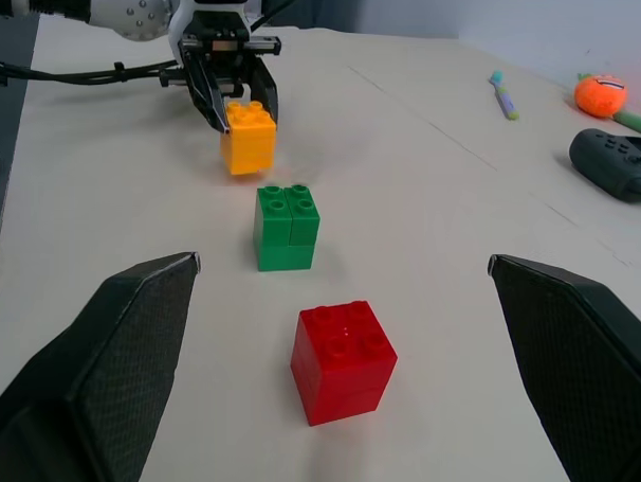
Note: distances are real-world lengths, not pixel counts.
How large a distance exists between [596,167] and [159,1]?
43.6 cm

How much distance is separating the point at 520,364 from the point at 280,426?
119 mm

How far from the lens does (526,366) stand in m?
0.08

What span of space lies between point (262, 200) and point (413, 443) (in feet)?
0.47

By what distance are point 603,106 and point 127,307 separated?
2.466 feet

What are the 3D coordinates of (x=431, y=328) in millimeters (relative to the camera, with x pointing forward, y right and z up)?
(231, 61, -48)

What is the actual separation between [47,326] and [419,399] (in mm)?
177

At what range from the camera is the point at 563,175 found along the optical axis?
0.43m

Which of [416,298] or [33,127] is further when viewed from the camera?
[33,127]

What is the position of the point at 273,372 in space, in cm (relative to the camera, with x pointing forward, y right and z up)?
(19.6, -2.2, -6.1)

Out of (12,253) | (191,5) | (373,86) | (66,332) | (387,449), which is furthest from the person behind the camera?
(373,86)

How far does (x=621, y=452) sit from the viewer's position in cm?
6.0

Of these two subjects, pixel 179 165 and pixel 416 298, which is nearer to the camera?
pixel 416 298

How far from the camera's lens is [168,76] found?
352 mm

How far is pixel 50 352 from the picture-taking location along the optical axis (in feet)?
0.19

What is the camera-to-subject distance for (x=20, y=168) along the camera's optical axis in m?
0.29

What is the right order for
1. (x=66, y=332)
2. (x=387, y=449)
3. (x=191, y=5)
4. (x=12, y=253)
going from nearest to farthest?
(x=66, y=332), (x=387, y=449), (x=12, y=253), (x=191, y=5)

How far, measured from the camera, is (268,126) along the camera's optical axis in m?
0.30

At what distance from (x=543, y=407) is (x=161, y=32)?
39.1cm

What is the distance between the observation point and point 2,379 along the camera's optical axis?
0.560 feet

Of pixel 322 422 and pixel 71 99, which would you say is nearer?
pixel 322 422

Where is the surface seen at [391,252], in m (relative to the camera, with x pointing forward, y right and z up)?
(0.280, 0.048, -0.007)

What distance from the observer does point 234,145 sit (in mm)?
294
